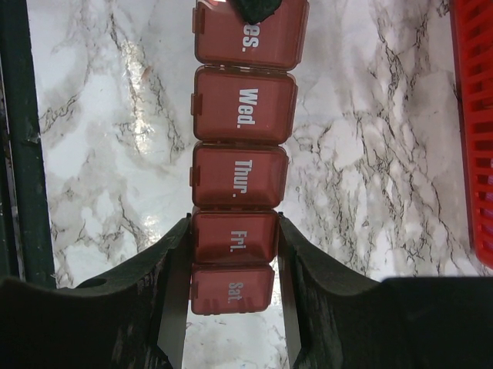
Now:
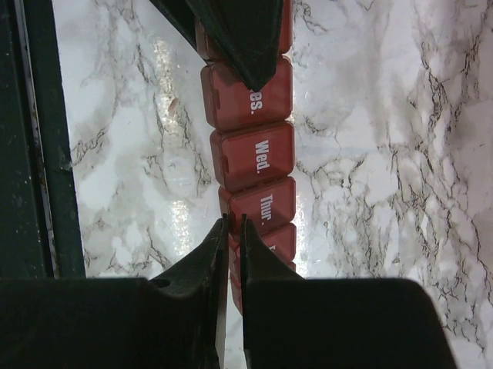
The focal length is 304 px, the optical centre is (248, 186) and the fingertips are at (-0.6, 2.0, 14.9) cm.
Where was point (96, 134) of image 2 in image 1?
[67, 101]
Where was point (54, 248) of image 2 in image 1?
[18, 226]
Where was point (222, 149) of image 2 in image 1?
[198, 84]
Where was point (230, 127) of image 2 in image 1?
[214, 60]
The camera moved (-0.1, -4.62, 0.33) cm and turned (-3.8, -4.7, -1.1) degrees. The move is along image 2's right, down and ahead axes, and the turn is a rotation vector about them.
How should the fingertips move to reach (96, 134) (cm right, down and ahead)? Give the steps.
Same point in image 1: (67, 101)
Lens distortion: small
Corrected for the turn = (67, 101) rotated by (3.8, 4.7, 1.1) degrees = (98, 80)
Parallax in y = 80 − 134 = -54 px
Pixels from centre = 80 − 186 = -106 px
Depth = (focal length × move down − pixels from centre × move ahead) ÷ parallax = (304 × (-4.62) − (-106) × 0.33) ÷ (-54) = (-1404.48 − (-34.98)) ÷ (-54) = -1369.5 ÷ (-54) = 25.4 cm
Right of the camera = (x − centre x) × depth ÷ focal length = (96 − 248) × 25.4 ÷ 304 = -12.7 cm
Down from the camera = (y − centre y) × depth ÷ focal length = (134 − 186) × 25.4 ÷ 304 = -4.3 cm
Offset = (right, down, depth) − fingertips = (-12.7, -4.3, 25.4) − (-0.6, 2.0, 14.9) = (-12.1, -6.3, 10.5) cm
Between the fingers? no
